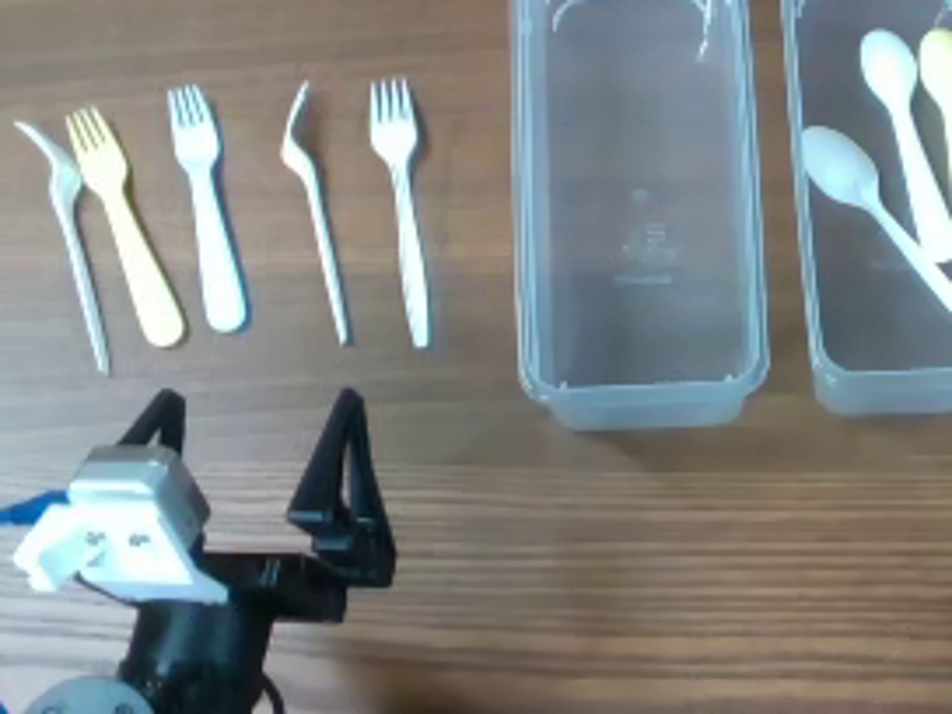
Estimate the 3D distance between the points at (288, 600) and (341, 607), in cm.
3.2
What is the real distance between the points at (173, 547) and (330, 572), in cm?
6.9
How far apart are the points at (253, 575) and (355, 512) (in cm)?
6.8
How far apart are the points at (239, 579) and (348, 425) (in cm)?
8.7
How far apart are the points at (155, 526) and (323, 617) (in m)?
0.083
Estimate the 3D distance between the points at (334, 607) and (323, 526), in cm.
5.3
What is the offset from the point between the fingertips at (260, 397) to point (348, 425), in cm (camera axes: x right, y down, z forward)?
4.7, 1.2, -2.9
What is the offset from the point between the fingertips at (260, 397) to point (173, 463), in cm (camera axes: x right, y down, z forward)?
-4.6, 3.2, 1.5
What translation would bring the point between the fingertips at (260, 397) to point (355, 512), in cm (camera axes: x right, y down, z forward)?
4.9, 5.2, -2.1
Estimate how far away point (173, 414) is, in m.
0.762
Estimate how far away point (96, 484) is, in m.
0.717
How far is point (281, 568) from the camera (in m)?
0.673
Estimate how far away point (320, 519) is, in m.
0.672
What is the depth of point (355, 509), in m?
0.728
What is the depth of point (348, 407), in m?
0.723
